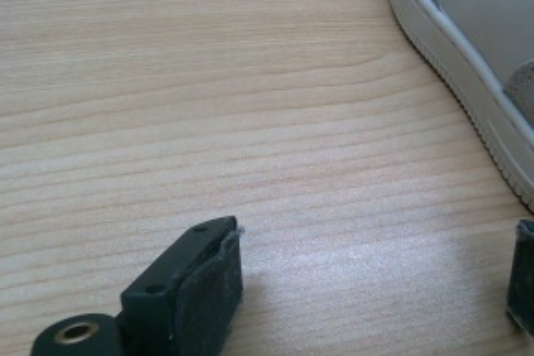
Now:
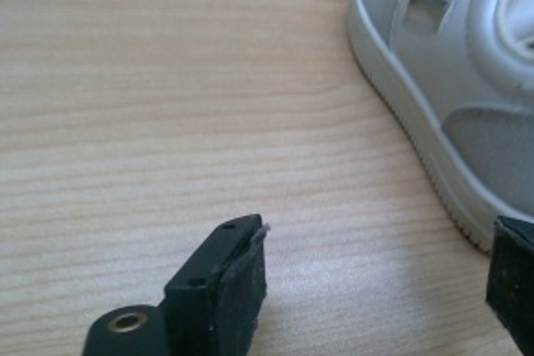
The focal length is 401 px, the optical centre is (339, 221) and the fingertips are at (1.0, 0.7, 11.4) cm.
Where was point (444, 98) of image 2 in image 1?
[507, 55]
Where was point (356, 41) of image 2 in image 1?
[398, 5]
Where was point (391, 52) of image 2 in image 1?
[440, 11]
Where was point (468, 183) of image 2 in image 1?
out of view
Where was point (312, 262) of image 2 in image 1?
[361, 245]
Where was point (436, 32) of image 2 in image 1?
out of view
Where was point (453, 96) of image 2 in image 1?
[519, 51]
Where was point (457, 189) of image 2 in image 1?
[522, 159]
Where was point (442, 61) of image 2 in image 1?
[506, 11]
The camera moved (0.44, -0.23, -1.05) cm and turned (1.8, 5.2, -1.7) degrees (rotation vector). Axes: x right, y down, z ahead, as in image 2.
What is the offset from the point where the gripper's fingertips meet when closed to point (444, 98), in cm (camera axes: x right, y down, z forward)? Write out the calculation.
Same point in image 1: (507, 55)
Lens distortion: small
Without the rotation = (507, 55) rotated by (-1.8, -5.2, 1.7) degrees = (468, 79)
Parallax in x = 468 − 444 = 24 px
Pixels from centre = 468 − 339 = 129 px
Depth = (focal length × move right − pixels from centre × move ahead) ÷ parallax = (401 × 0.44 − 129 × (-1.05)) ÷ 24 = (176.44 − (-135.45)) ÷ 24 = 311.89 ÷ 24 = 13.0 cm
Right of the camera = (x − centre x) × depth ÷ focal length = (444 − 339) × 13.0 ÷ 401 = 3.4 cm
Down from the camera = (y − centre y) × depth ÷ focal length = (98 − 221) × 13.0 ÷ 401 = -4.0 cm
Offset = (right, down, depth) − fingertips = (3.4, -4.0, 13.0) − (1.0, 0.7, 11.4) = (2.4, -4.7, 1.6) cm
Between the fingers? no
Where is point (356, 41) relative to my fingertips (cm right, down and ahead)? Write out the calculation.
Same point in image 1: (398, 5)
Lens distortion: small
Without the rotation = (398, 5) rotated by (-1.8, -5.2, 1.7) degrees = (367, 24)
Parallax in y = 24 − 41 = -17 px
Pixels from centre = 24 − 221 = -197 px
Depth = (focal length × move down − pixels from centre × move ahead) ÷ parallax = (401 × (-0.23) − (-197) × (-1.05)) ÷ (-17) = (-92.23 − 206.85) ÷ (-17) = -299.08 ÷ (-17) = 17.6 cm
Right of the camera = (x − centre x) × depth ÷ focal length = (356 − 339) × 17.6 ÷ 401 = 0.7 cm
Down from the camera = (y − centre y) × depth ÷ focal length = (41 − 221) × 17.6 ÷ 401 = -7.9 cm
Offset = (right, down, depth) − fingertips = (0.7, -7.9, 17.6) − (1.0, 0.7, 11.4) = (-0.3, -8.6, 6.2) cm
Between the fingers? no
